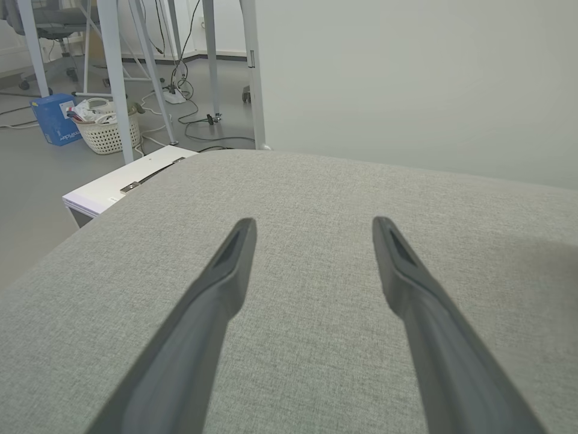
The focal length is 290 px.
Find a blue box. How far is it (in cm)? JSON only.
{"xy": [57, 118], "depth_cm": 124.9}
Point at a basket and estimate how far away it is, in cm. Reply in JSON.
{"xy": [108, 129], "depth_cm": 116.7}
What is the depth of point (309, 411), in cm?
16.1
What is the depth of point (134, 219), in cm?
31.1
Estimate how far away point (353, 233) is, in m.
0.274
